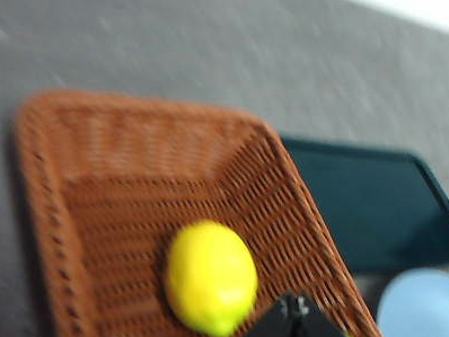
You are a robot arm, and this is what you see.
[request] If I'm looking through this camera, how far away is the lemon near 211,276, in millimeters?
[reply] 307 millimetres
[request] What is the depth value of the basket, in millimeters?
[reply] 383 millimetres
[request] gripper aperture needed for the lemon near 211,276, in millimeters?
[reply] 58 millimetres
[request] Straight-line distance, the basket near 123,169 to the lemon near 211,276, in millimeters?
[reply] 129 millimetres
